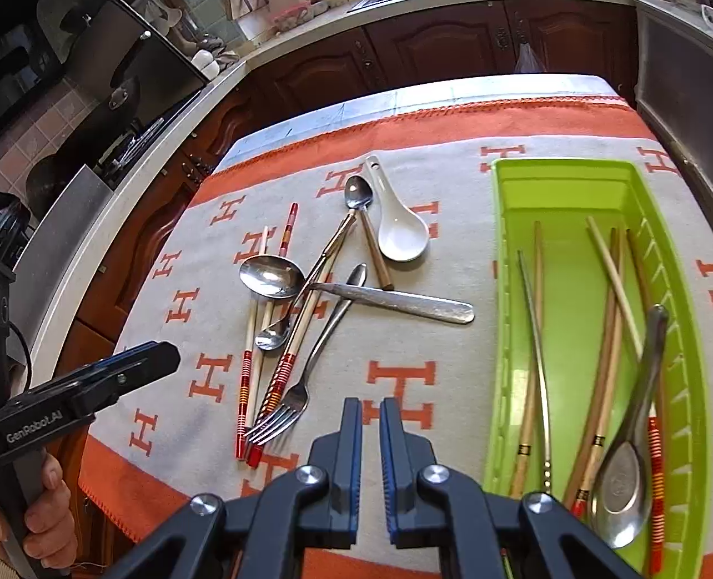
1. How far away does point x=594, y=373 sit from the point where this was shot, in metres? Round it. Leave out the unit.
0.16
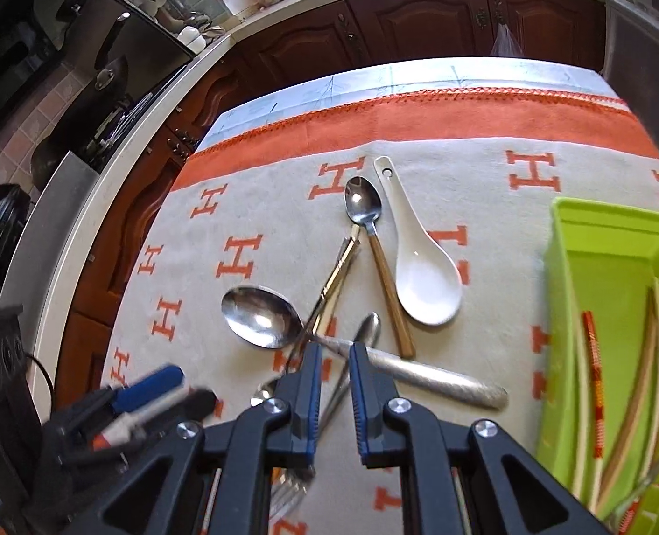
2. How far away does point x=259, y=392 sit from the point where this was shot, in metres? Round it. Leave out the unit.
0.19
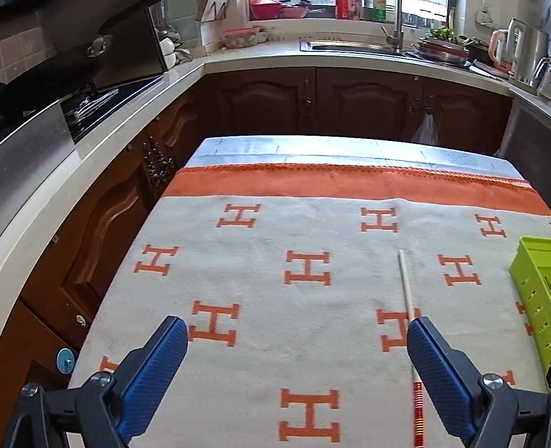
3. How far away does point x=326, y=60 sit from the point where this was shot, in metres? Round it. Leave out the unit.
0.77
